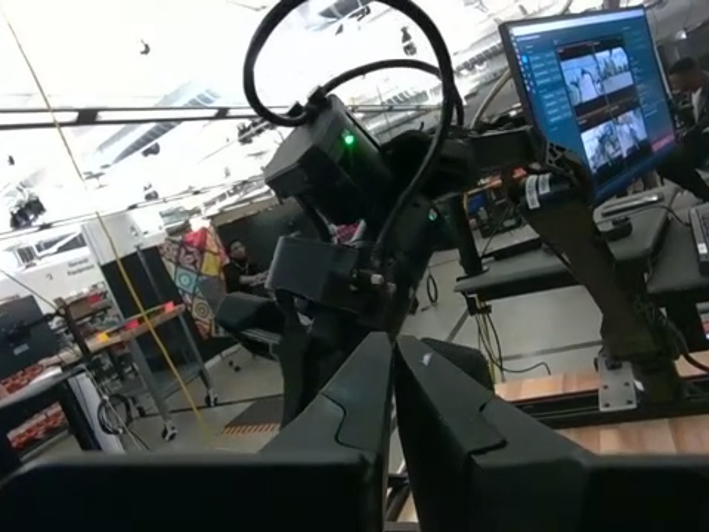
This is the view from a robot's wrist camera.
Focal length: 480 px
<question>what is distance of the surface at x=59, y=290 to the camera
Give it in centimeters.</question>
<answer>429</answer>
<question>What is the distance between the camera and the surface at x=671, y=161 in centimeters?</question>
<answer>133</answer>
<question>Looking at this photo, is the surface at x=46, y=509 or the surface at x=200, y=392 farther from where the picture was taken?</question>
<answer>surface at x=200, y=392</answer>
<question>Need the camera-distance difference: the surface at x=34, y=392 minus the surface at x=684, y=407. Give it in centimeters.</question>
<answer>217</answer>
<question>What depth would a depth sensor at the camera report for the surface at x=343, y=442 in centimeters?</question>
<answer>6</answer>
